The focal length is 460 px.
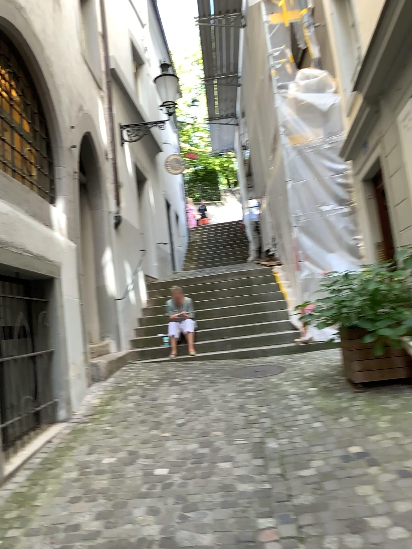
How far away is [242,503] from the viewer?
2.49 m

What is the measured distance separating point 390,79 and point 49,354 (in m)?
4.14

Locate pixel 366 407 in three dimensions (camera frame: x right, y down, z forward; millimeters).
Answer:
(1258, 1057, 3598)

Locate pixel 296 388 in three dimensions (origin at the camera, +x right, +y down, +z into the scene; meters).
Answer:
(0.87, 1.13, 4.49)

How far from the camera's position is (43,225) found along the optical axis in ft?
15.0

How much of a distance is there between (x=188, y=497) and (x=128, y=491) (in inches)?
16.0

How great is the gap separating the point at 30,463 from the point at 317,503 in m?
2.18

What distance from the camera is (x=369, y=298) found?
402 centimetres

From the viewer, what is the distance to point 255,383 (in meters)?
4.90

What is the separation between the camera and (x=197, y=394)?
4793 mm

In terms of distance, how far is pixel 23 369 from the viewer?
13.5 ft

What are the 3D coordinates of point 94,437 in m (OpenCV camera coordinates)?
(-0.94, 1.38, 3.85)

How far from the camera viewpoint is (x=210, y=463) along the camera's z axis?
3057mm

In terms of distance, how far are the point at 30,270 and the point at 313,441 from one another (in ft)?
9.04

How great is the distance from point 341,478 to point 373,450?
1.26 ft

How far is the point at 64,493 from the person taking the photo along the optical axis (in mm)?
2857

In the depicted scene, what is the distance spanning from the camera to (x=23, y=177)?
14.1ft

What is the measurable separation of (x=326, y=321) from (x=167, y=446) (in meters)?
1.73
